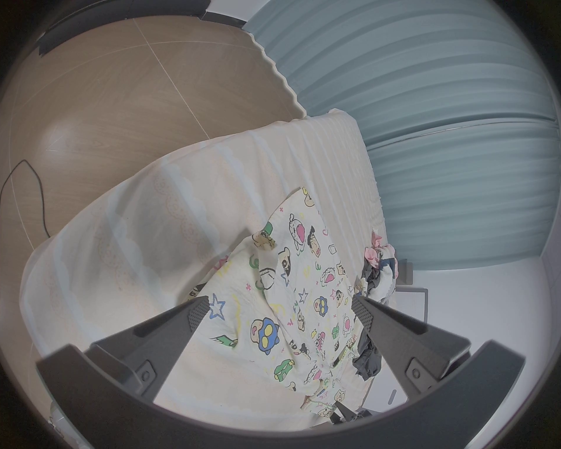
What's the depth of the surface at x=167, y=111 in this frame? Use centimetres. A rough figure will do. 45 centimetres.
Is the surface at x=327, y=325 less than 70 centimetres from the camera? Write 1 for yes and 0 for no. 1
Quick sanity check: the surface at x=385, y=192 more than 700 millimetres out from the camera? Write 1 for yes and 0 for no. 1
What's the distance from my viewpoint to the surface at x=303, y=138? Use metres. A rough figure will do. 0.33 metres.
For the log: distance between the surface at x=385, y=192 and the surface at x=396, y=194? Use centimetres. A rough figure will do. 11 centimetres.
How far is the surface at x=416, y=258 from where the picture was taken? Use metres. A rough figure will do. 1.54 metres.
